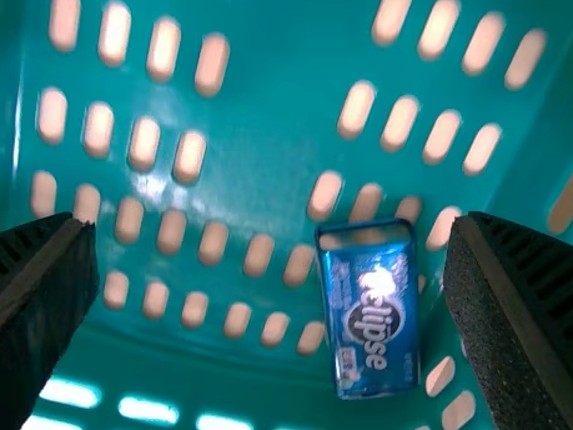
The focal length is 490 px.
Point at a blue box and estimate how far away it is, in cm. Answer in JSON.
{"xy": [367, 259], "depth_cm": 18.9}
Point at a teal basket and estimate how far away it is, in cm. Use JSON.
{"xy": [214, 73], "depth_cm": 18.2}
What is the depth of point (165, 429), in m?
0.204
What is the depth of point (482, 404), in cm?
18.3
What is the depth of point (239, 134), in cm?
19.1
